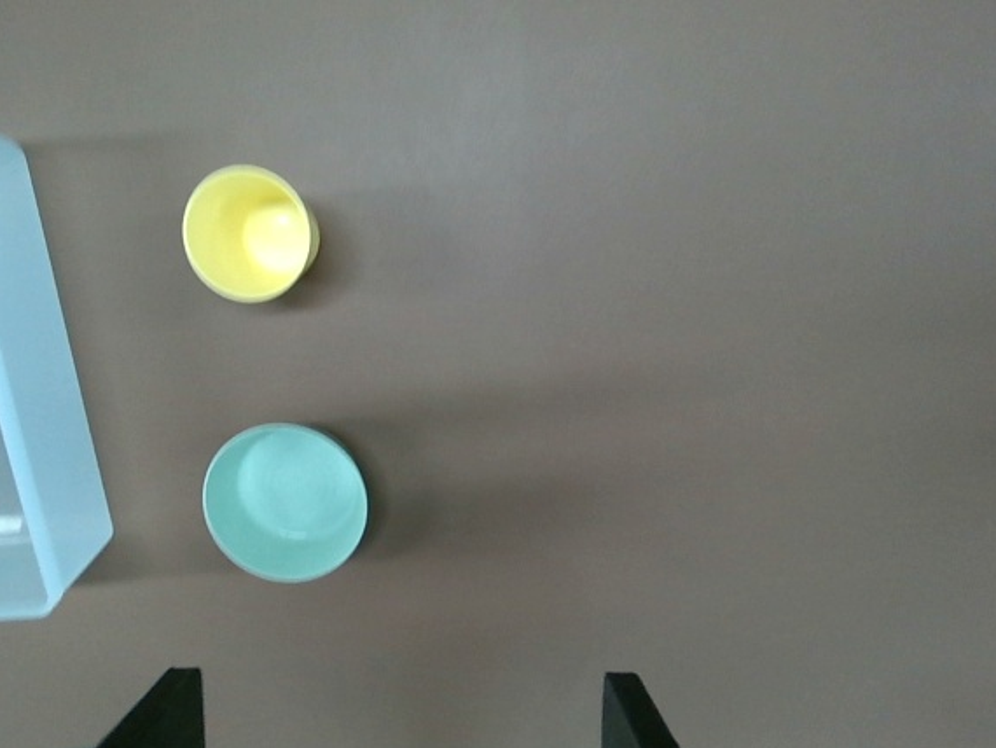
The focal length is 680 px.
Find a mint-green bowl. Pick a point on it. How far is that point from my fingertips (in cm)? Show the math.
Where the fingertips would meet: at (406, 683), depth ~ 16.4 cm
Mint-green bowl: at (287, 505), depth ~ 54.3 cm
Ahead = object depth - fingertip depth = 54.3 - 16.4 = 37.9 cm
Right of the fingertips ~ -11.9 cm
Down from the fingertips ~ 0.1 cm
Total distance = sqrt(ahead**2 + right**2 + down**2) = sqrt(37.9**2 + (-11.9)**2 + 0.1**2) = 39.7 cm
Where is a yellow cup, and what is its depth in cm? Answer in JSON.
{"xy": [252, 235], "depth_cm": 48.4}
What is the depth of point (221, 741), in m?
0.599
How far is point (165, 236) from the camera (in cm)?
48.7
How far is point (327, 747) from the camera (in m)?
0.599
